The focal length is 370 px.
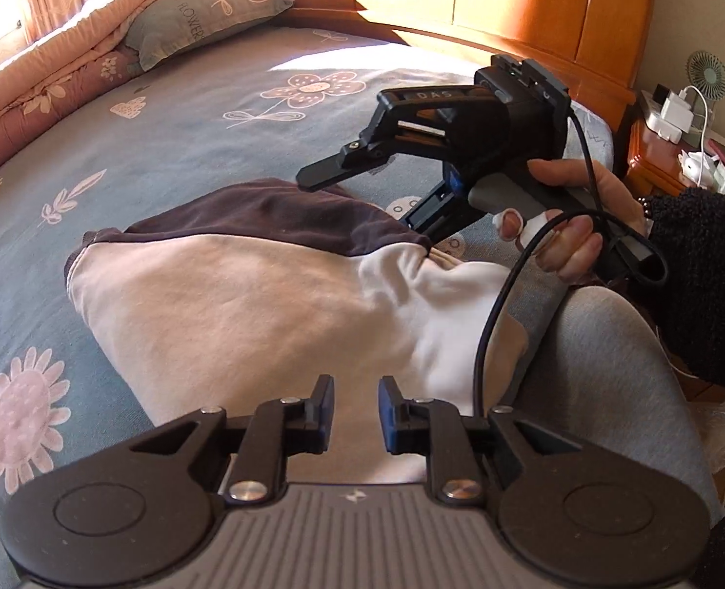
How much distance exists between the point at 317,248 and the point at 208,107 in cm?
41.2

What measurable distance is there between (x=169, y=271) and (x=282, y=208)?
0.105 metres

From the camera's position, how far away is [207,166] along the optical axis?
37.8 centimetres

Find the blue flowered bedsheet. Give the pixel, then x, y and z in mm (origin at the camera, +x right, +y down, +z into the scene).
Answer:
[188,130], at (-247, -235, 441)

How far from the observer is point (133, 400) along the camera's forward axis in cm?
21.5

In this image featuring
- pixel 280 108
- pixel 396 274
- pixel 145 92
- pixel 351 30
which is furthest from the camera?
pixel 351 30

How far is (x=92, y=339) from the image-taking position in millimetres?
243

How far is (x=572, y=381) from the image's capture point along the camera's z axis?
9.38 inches

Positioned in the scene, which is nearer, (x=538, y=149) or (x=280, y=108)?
(x=538, y=149)

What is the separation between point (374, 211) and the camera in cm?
28.1

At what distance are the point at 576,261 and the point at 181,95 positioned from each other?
0.661 meters

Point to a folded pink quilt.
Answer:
(42,81)

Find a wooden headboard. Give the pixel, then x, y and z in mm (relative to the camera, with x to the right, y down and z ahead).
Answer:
[505,7], at (275, -546, 492)

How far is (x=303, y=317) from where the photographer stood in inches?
8.52

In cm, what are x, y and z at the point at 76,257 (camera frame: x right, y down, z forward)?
(-22.2, -3.0, 21.9)

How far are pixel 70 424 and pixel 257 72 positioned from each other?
0.636 m

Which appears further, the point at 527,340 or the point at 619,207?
the point at 527,340

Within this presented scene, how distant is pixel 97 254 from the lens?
21.7 cm

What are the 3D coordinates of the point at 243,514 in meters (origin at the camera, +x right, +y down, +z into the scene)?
(-0.022, 0.041, 0.056)

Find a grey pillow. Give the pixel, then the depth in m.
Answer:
[197, 18], 0.617 m

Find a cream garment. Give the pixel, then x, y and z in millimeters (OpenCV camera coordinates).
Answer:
(242, 305), at (-72, 6, 213)

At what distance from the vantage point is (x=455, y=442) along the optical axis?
0.078 metres

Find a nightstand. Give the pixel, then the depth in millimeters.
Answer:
[650, 157], 392 millimeters
